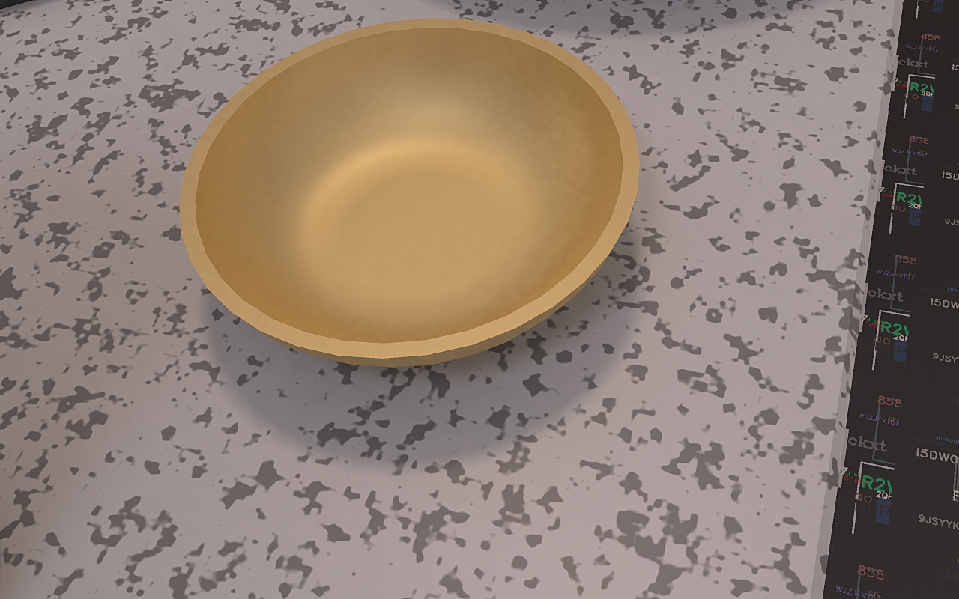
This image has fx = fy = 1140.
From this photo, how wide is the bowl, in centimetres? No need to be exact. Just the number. 8
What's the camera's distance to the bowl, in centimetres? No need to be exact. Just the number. 23
